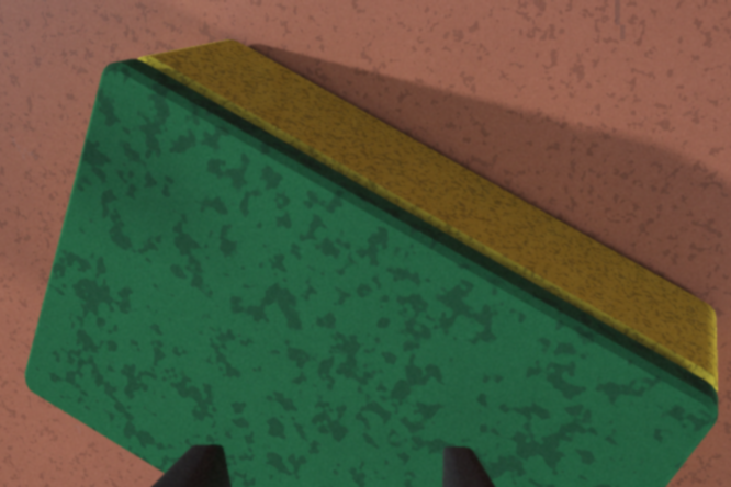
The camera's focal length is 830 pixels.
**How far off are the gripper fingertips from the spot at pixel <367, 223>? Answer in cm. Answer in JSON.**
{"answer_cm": 3.7}

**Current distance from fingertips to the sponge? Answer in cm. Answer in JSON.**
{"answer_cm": 3.2}

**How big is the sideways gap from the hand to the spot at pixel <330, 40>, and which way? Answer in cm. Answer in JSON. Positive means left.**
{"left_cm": 0.8}

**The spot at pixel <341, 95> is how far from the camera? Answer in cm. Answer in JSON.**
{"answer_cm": 14.6}

